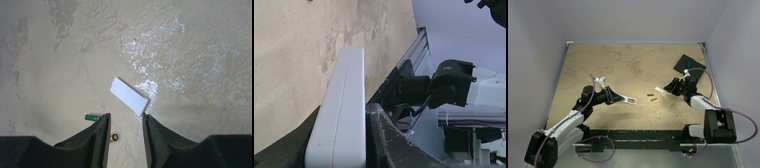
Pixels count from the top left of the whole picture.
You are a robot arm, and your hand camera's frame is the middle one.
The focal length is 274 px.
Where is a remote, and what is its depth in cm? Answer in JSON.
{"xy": [338, 146], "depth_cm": 8.8}
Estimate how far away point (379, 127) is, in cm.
10.5
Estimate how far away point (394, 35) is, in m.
0.606
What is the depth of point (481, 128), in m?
0.895
